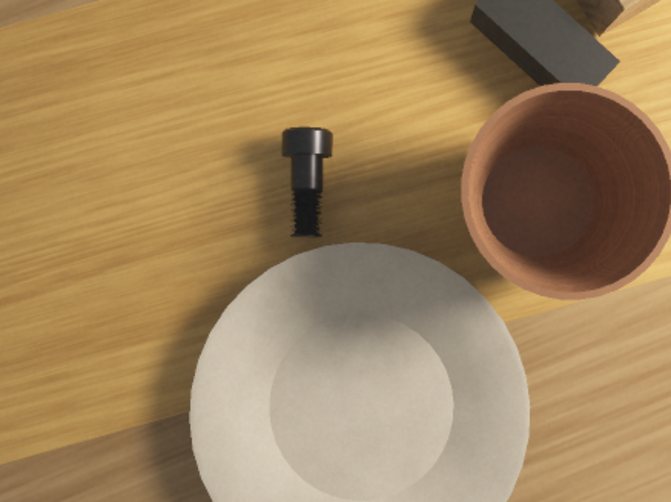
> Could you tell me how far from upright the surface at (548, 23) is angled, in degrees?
90
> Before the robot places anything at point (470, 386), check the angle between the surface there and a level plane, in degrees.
26
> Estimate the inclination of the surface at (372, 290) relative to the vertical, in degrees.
65
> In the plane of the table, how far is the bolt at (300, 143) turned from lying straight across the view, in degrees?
90
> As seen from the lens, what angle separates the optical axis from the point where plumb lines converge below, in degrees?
4
